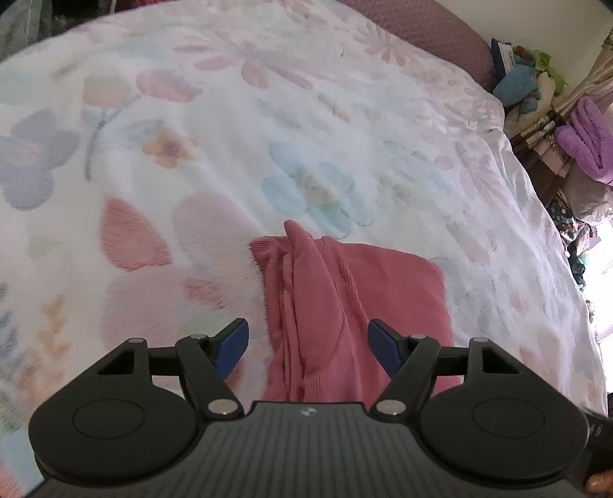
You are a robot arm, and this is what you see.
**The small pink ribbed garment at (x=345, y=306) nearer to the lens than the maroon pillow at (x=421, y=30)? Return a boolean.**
True

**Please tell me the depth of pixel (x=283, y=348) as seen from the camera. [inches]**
Along the camera's viewing axis, pixel (x=283, y=348) is 7.9 inches out.

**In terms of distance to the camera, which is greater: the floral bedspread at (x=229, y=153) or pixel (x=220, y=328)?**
As for the floral bedspread at (x=229, y=153) and pixel (x=220, y=328), the farther away is the floral bedspread at (x=229, y=153).

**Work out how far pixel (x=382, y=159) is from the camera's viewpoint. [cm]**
Pixel (x=382, y=159) is at a depth of 47.9 centimetres.

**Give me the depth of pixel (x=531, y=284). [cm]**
The camera is separated from pixel (x=531, y=284) by 48.9 centimetres.

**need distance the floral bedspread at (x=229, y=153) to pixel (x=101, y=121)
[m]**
The straight-line distance between the floral bedspread at (x=229, y=153) and pixel (x=101, y=121) is 0.185 metres.

